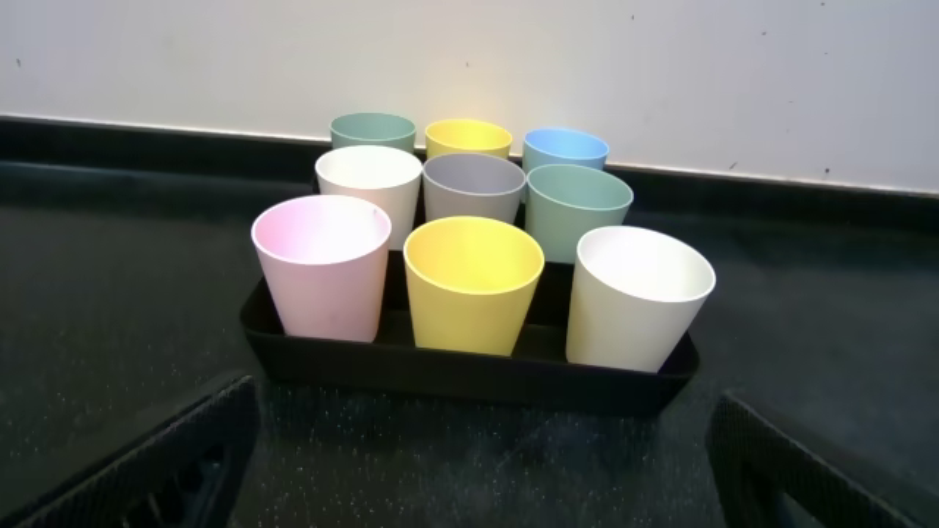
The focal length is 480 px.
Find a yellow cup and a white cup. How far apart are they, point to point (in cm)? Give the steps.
Yellow cup: at (474, 258), depth ~ 29.8 cm
White cup: at (643, 277), depth ~ 28.9 cm
Offset in the image plane ~ 10.3 cm
Depth offset = 29.8 - 28.9 = 0.9 cm
Distance = sqrt(offset in the image plane**2 + depth offset**2) = sqrt(10.3**2 + 0.9**2) = 10.3 cm
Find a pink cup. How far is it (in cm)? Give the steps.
Pixel: (320, 233)
Edge pixels: (312, 336), (324, 195)
Apparent size = sqrt((324 - 312)**2 + (336 - 195)**2) = 142 px
Actual size ~ 8.5 cm
Distance = focal length * actual size / apparent size = 480 * 8.5 / 142 = 28.7 cm
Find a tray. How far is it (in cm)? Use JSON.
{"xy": [533, 379], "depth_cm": 27.0}
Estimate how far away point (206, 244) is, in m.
0.40
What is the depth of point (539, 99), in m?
0.44
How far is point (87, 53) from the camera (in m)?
0.43
